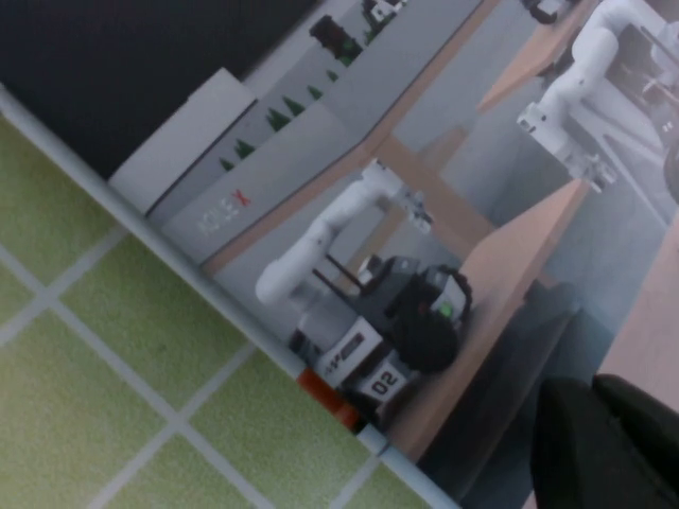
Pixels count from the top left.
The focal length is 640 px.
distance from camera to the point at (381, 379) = 5.4 inches
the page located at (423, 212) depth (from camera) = 5.7 inches
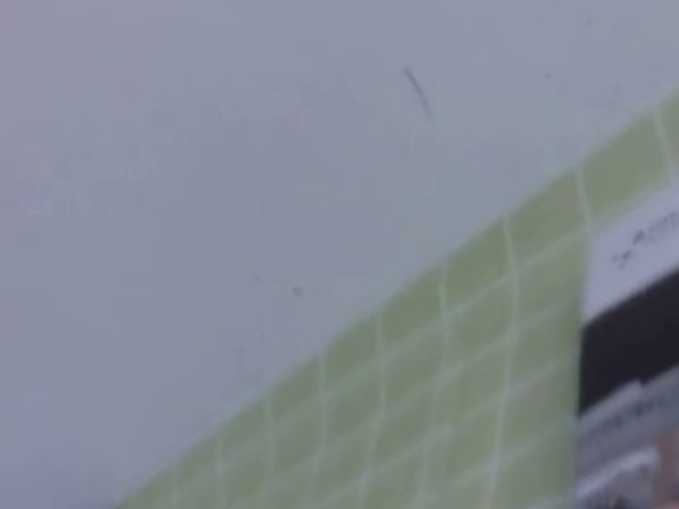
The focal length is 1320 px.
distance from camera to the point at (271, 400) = 30.9 inches
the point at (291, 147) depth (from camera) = 26.1 inches
